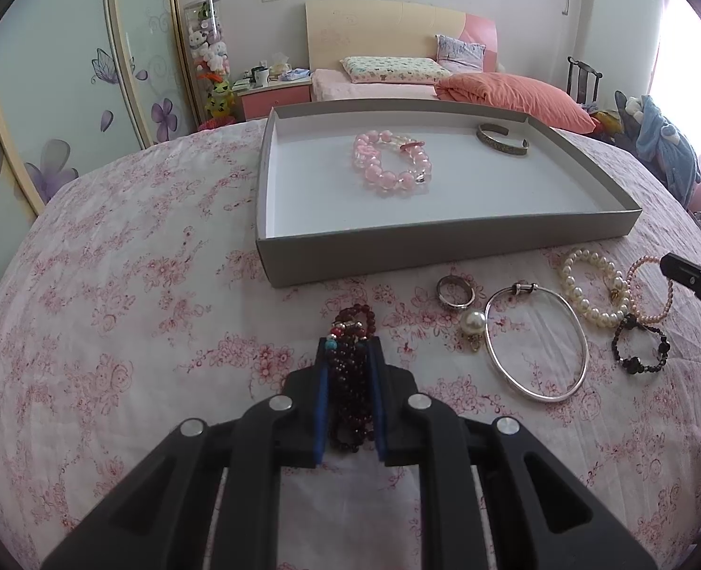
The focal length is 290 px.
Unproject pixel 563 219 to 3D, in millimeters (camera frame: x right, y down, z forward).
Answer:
(135, -41, 144)

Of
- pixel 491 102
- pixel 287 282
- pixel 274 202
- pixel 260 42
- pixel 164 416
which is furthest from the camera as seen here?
pixel 260 42

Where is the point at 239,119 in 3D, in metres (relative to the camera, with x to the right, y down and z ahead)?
(-0.745, -1.111, 1.616)

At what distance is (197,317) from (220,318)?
14 millimetres

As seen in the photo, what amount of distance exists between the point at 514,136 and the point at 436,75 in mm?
1559

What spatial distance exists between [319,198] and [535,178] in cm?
21.0

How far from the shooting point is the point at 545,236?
0.156m

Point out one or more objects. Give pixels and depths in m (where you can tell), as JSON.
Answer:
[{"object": "ring", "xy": [454, 292]}, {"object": "pink bead bracelet", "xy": [391, 168]}, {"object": "silver bangle", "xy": [537, 343]}, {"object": "grey tray", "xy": [445, 248], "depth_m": 0.148}, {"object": "dark red bead bracelet", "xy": [348, 381]}, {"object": "bronze cuff", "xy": [502, 140], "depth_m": 0.276}]

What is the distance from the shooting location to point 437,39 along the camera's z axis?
143.8 centimetres

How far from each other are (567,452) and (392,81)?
1807 mm

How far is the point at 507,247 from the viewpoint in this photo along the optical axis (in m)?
0.159

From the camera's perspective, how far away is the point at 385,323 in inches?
5.43

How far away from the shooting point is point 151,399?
0.358 ft

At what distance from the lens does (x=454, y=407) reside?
0.112m

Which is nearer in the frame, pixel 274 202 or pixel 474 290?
pixel 474 290

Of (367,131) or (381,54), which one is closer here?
(367,131)

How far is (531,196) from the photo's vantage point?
0.208 m

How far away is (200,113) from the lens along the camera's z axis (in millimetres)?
1627
